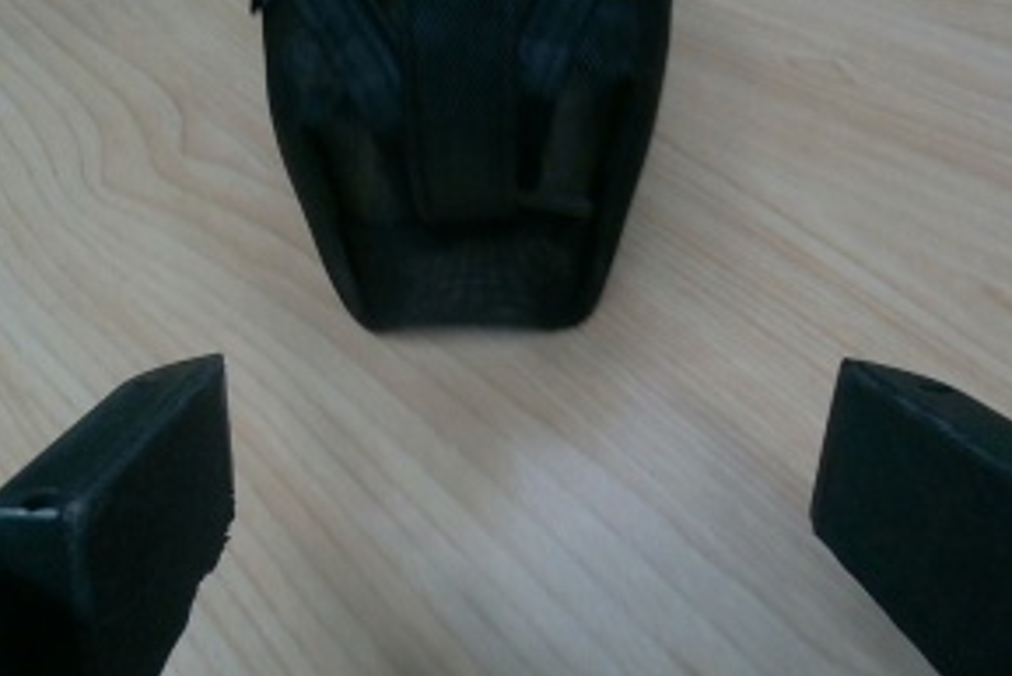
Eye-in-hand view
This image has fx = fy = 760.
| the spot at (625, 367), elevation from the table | 0 cm |
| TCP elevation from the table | 4 cm |
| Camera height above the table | 13 cm |
